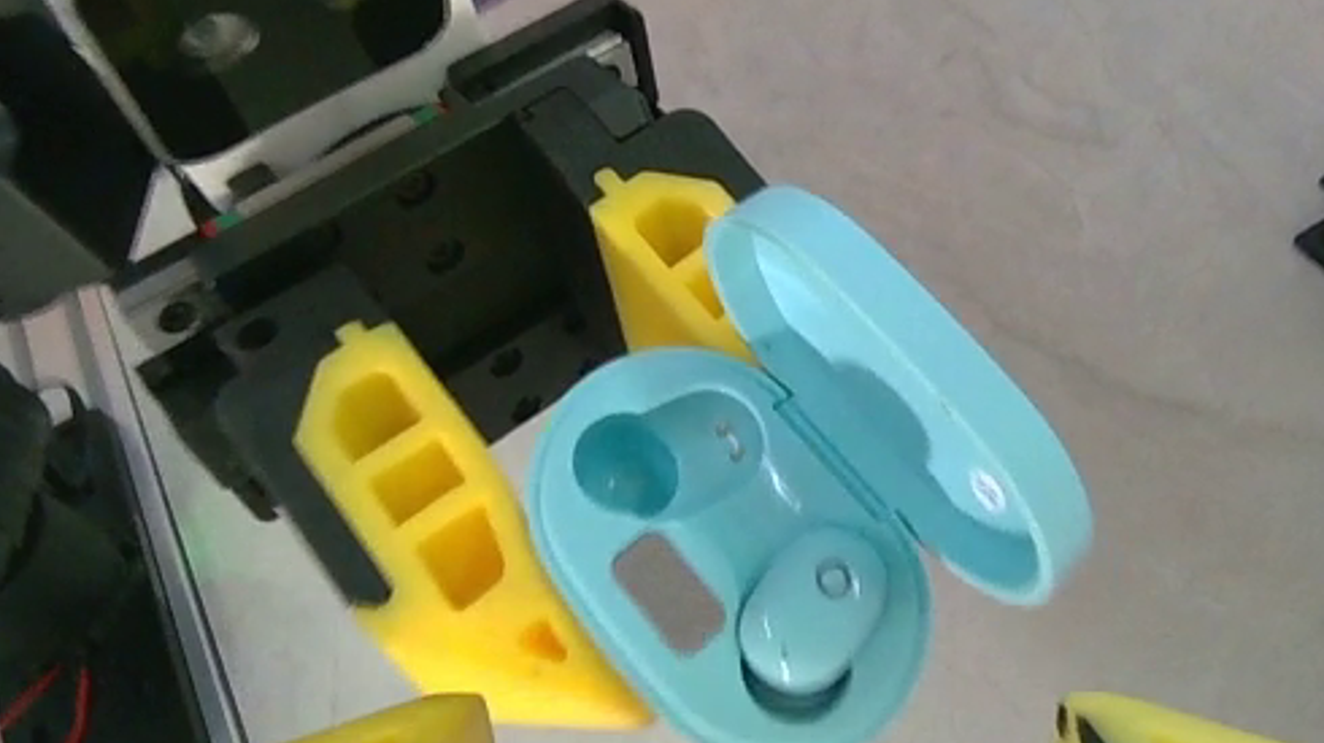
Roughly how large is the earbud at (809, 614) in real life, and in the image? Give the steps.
Actual size ~ 2.1 cm
Opposite edges: (766, 685), (858, 538)
Size in the image = sqrt((858 - 766)**2 + (685 - 538)**2) = 173 px
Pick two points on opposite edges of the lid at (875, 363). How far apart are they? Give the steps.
Actual size ~ 5.5 cm
Opposite edges: (731, 210), (1066, 566)
Size in the image = sqrt((1066 - 731)**2 + (566 - 210)**2) = 489 px
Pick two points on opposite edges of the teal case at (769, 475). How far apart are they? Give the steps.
Actual size ~ 5.2 cm
Opposite edges: (654, 351), (925, 642)
Size in the image = sqrt((925 - 654)**2 + (642 - 351)**2) = 398 px
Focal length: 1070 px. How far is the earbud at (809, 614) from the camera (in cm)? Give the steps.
Distance = focal length * actual size / size in the image = 1070 * 2.1 / 173 = 13.0 cm
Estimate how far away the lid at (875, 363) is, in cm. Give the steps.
Distance = focal length * actual size / size in the image = 1070 * 5.5 / 489 = 12.0 cm
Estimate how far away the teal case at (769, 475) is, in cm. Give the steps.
Distance = focal length * actual size / size in the image = 1070 * 5.2 / 398 = 14.0 cm
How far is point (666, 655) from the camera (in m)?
0.13
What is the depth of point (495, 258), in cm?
18.4
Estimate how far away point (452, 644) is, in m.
0.13
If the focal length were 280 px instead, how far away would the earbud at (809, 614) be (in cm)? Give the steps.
Distance = focal length * actual size / size in the image = 280 * 2.1 / 173 = 3.4 cm
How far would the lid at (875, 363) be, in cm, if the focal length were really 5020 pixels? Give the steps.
Distance = focal length * actual size / size in the image = 5020 * 5.5 / 489 = 56.5 cm
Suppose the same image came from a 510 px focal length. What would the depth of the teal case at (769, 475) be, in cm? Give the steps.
Distance = focal length * actual size / size in the image = 510 * 5.2 / 398 = 6.7 cm
